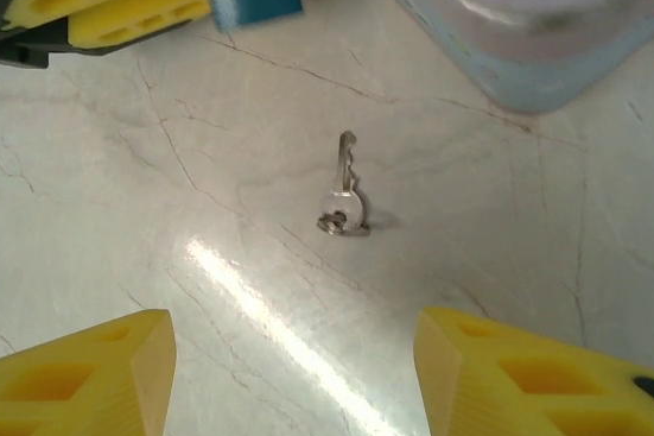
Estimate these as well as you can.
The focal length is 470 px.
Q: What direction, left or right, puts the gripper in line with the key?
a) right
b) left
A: a
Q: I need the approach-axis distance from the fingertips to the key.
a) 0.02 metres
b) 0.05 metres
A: b
